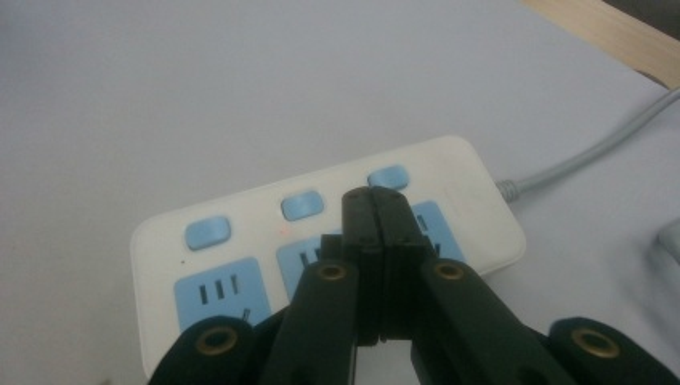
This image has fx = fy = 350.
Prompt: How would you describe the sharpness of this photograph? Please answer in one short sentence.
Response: The photograph is somewhat soft and hazy, with limited fine detail.

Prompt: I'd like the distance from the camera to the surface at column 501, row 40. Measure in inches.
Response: approx. 10.1 in

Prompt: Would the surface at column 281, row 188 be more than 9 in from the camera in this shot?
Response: nope

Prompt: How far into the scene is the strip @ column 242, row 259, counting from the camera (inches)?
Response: approx. 5.7 in

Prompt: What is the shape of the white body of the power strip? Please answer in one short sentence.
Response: The body of the power strip is an elongated rectangle with rounded corners.

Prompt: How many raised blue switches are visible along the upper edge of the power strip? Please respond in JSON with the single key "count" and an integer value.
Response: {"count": 3}

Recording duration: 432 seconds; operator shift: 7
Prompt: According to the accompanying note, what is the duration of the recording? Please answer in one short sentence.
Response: The duration of the recording is 432 seconds.

